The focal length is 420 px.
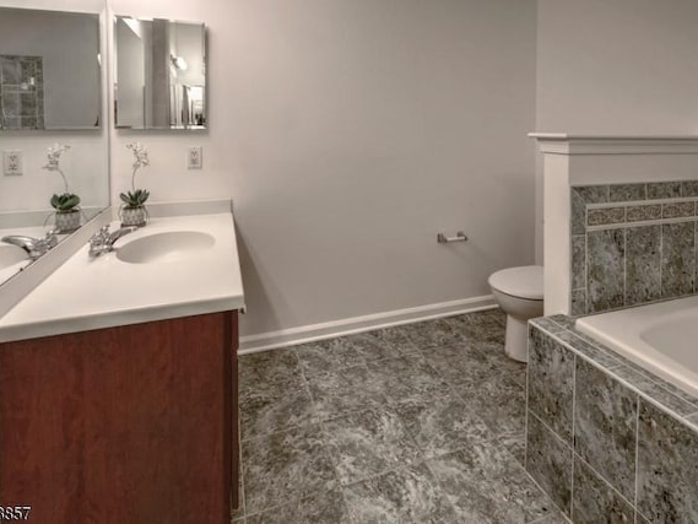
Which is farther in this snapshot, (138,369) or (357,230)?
(357,230)

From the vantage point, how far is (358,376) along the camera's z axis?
2.16m

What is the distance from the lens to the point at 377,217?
8.57 ft

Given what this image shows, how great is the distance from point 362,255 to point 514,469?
1454mm

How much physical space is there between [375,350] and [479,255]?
1.04m

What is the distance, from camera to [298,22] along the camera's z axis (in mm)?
2275

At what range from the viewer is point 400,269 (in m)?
2.72

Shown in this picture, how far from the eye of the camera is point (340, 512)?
4.44ft

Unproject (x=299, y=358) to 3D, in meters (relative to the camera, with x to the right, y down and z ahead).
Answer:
(-0.27, 0.54, 2.35)

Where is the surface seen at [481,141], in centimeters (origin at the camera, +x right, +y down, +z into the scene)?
(87, -79, 277)

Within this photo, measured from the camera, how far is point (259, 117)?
7.48 ft

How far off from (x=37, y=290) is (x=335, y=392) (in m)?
1.30

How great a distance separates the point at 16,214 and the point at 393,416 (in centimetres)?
150

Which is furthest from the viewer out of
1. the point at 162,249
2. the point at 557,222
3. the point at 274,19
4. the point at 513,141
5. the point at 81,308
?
the point at 513,141

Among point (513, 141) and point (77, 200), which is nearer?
point (77, 200)

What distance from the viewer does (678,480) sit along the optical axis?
946 millimetres

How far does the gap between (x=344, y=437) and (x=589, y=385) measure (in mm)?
940

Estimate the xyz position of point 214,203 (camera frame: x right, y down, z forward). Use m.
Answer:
(-0.71, -0.31, 2.24)

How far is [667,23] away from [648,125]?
0.45 m

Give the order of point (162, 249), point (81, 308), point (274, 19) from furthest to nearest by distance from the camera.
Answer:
point (274, 19)
point (162, 249)
point (81, 308)

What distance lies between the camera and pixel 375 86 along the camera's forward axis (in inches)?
97.7

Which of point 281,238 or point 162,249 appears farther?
point 281,238

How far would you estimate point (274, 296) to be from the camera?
2474mm
